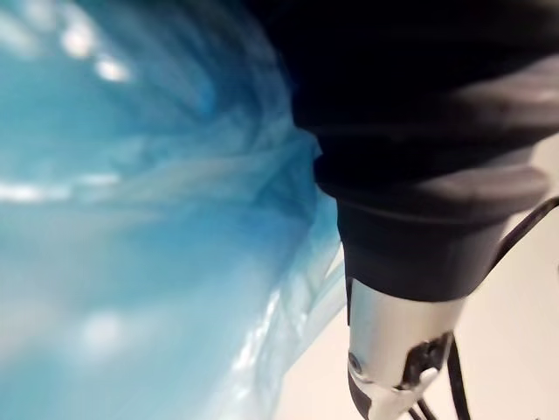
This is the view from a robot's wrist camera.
Input: distance from the point at column 386, row 276 to the point at column 447, row 329 in inches? Say it as you would aloud.
Output: Two inches
Input: What depth would a depth sensor at the camera report for the point at column 386, row 276 in inches? Say it as you would aloud.
Output: Six inches
Input: Would you say the point at column 447, row 329 or the point at column 465, row 131 is farther from the camera?
Output: The point at column 447, row 329
Input: What's the depth of the point at column 500, row 35 in this frame in inches? Say it as you would aloud.
Output: Four inches
Input: How far does the camera sit from the point at column 398, row 361 in inches? Say it as you would aloud.
Output: Six inches
Input: What's the depth of the point at column 424, row 294 in this frame in inches? Say it as you would aloud.
Output: Six inches
Input: So how far is the point at column 465, row 131 from the point at column 424, row 294 in inches? Say it as you would aloud.
Output: Three inches
Input: how far the point at column 397, row 262 from the point at column 500, row 35
In inches, please. Say it as you would aloud.
Output: Four inches
